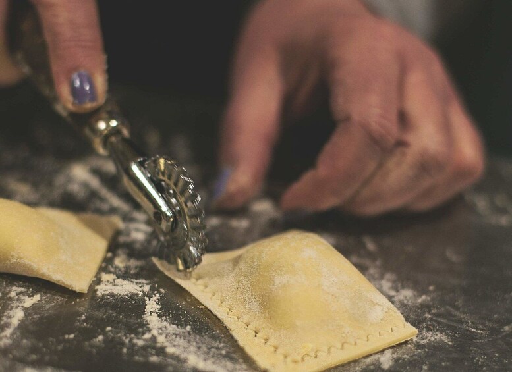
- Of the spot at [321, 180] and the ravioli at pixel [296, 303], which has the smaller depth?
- Between the spot at [321, 180] and the ravioli at pixel [296, 303], the lens is nearest to the ravioli at pixel [296, 303].
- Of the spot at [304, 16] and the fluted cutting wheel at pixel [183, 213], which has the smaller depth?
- Between the spot at [304, 16] and the fluted cutting wheel at pixel [183, 213], the lens is nearest to the fluted cutting wheel at pixel [183, 213].
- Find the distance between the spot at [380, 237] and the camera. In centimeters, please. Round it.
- The spot at [380, 237] has a depth from the camera of 31 cm.
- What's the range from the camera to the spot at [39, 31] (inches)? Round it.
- In this image, the depth of the spot at [39, 31] is roughly 11 in.
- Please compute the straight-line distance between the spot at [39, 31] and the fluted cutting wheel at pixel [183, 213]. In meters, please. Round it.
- A string stretched from the spot at [39, 31] to the fluted cutting wheel at pixel [183, 213] would measure 0.09 m.
